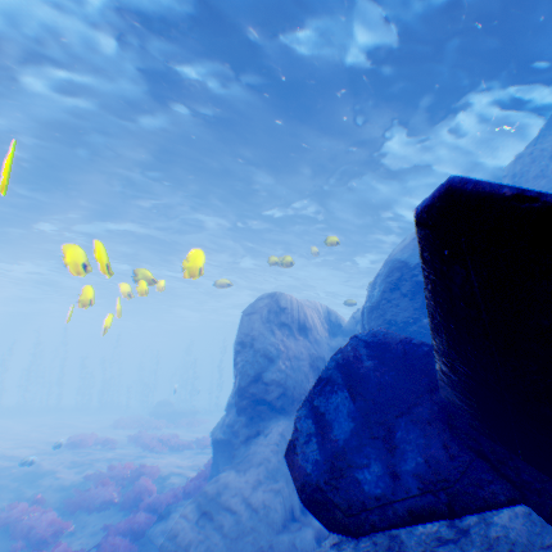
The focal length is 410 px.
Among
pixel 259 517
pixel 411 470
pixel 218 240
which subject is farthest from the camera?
pixel 218 240

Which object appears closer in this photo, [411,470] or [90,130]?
[411,470]

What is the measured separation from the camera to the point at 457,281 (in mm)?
1821

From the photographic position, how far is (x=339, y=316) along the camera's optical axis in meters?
15.4

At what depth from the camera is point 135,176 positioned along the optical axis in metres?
19.9

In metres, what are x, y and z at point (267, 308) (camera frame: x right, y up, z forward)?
(-0.19, -1.00, 12.48)

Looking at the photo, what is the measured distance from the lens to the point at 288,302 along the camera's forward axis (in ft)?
42.9

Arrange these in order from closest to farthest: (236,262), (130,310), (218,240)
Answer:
(218,240) < (236,262) < (130,310)

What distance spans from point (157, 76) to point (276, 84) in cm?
367

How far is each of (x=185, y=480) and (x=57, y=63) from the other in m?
13.9

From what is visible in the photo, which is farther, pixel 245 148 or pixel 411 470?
pixel 245 148

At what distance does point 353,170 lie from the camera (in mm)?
17786

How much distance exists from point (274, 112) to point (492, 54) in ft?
22.8

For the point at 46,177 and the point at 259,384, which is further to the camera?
the point at 46,177

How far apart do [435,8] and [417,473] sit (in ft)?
35.9

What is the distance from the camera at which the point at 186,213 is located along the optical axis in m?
23.9

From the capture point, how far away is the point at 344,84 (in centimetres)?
1273

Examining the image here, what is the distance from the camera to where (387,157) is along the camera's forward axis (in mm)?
16574

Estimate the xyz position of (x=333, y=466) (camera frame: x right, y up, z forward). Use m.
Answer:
(0.50, -1.64, 3.46)

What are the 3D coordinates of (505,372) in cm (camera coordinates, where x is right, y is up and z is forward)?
(124, -52, 210)

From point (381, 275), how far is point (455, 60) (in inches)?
254

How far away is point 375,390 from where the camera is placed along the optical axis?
12.4 feet

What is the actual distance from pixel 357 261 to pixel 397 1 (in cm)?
2225
